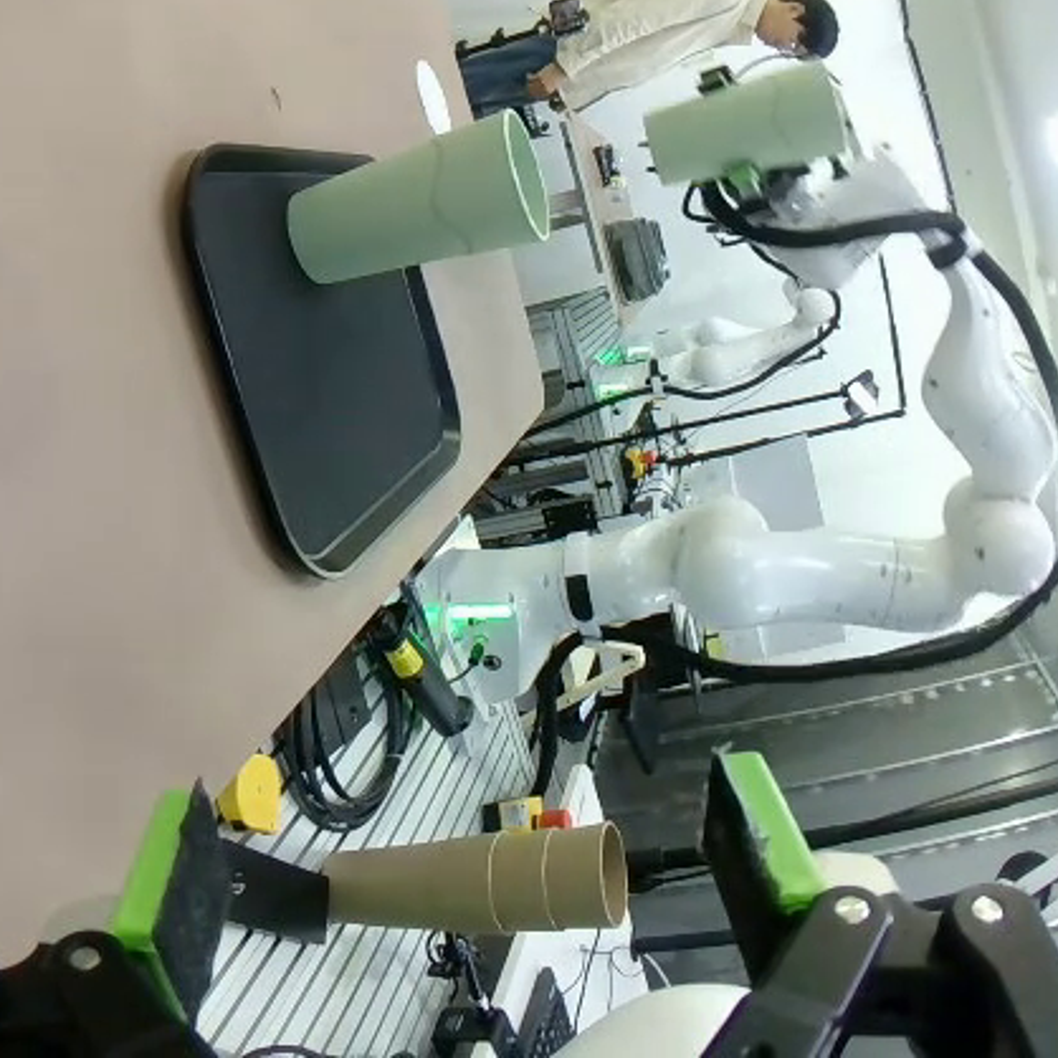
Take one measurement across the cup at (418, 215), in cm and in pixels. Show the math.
Physical size: about 6.8 cm
Edges: (399, 155), (433, 259)
Size in pixels = sqrt((433 - 399)^2 + (259 - 155)^2) = 109 px
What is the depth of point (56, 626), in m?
0.321
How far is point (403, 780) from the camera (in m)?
0.907
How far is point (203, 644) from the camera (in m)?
0.413
